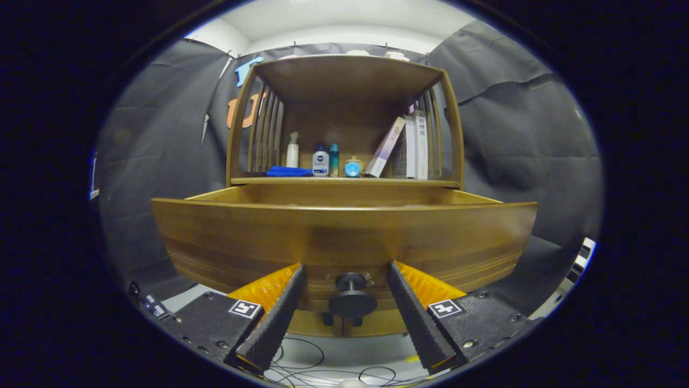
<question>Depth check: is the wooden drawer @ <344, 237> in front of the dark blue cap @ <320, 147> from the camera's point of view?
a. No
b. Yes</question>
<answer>b</answer>
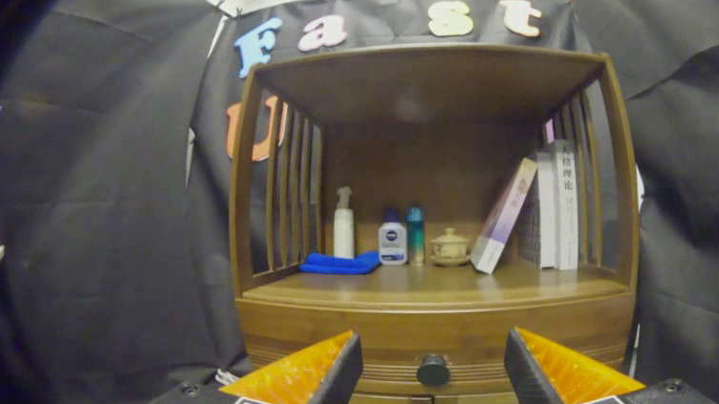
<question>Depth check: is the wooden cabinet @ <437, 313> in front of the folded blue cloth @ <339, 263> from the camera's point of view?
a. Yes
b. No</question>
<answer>a</answer>
